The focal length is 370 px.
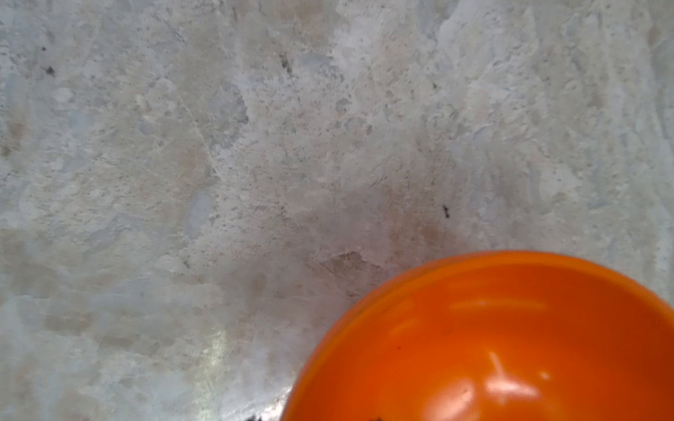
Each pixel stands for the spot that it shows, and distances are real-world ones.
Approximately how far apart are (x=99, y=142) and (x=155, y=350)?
2.82 inches

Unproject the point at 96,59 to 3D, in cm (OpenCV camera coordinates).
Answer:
(-8.0, -4.7, 12.1)

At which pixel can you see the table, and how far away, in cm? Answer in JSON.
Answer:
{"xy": [157, 129], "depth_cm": 12.5}

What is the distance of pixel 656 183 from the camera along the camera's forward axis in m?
0.145

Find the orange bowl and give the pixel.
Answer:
(529, 404)

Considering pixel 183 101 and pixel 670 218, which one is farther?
pixel 670 218

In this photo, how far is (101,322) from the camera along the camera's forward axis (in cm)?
12.7

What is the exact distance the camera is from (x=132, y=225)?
0.126 m

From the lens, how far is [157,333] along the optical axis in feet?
0.424

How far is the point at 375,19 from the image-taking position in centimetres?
13.0

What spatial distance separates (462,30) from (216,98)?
0.285ft

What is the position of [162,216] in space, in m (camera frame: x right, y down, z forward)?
(-0.062, 0.002, 0.127)

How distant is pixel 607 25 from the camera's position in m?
0.139

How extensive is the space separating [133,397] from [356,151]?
0.384 ft

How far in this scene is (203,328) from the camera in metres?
0.131

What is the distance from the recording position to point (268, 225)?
13.1 cm
